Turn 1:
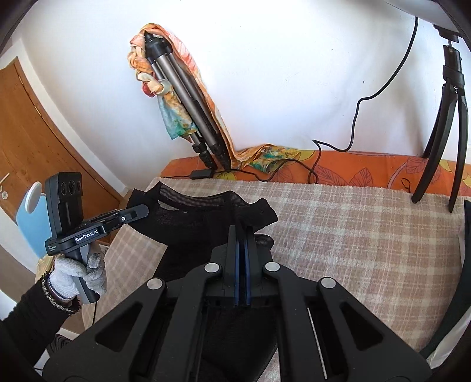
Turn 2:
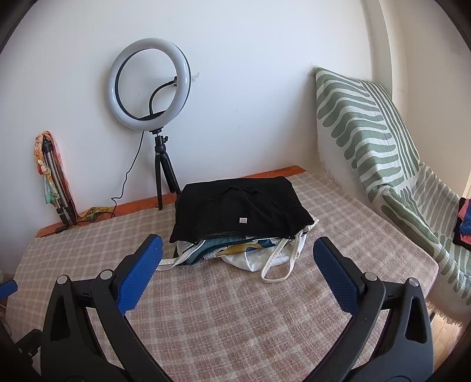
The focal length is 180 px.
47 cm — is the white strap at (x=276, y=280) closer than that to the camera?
Yes.
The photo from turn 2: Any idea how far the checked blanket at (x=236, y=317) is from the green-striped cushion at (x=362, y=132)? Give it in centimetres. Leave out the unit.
61.2
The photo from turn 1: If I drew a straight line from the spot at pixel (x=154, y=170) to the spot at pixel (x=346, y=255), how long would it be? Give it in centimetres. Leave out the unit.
79.6
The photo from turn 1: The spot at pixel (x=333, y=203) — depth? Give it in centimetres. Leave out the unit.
22.5
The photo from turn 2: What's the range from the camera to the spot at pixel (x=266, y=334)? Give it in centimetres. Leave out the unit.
19.2
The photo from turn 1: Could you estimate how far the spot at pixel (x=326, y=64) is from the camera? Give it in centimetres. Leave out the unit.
17.8
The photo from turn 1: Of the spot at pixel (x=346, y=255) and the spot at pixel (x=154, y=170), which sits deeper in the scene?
spot at pixel (x=154, y=170)
